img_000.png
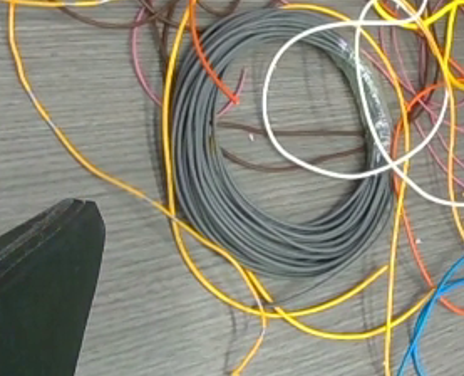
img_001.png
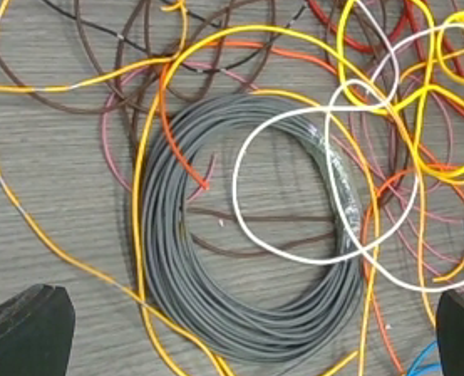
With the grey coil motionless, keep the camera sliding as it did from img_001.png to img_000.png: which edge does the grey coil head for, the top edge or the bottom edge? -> The top edge
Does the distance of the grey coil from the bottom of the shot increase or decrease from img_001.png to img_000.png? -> Increase
